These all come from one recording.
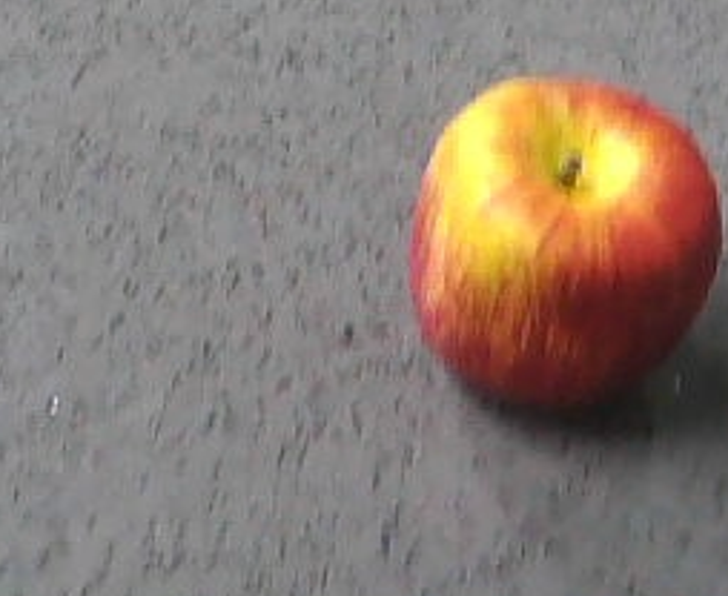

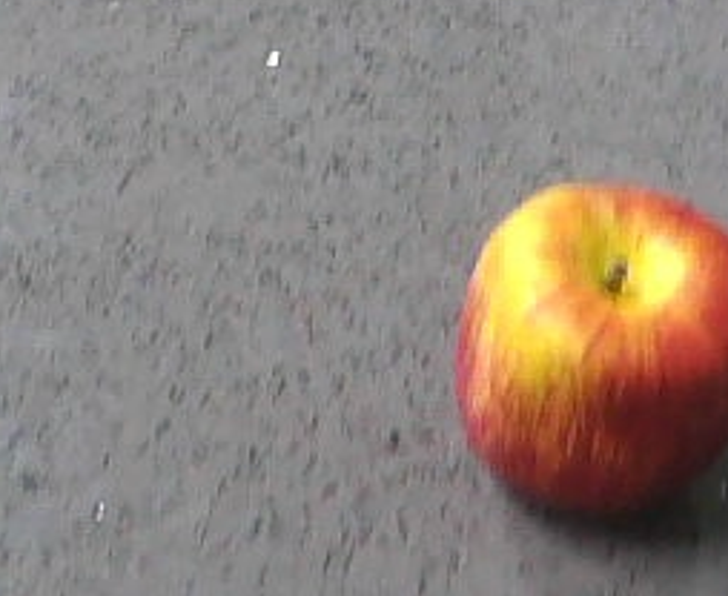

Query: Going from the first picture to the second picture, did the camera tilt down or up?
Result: up
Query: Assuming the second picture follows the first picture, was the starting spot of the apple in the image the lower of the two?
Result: no
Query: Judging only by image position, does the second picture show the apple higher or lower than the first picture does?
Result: lower
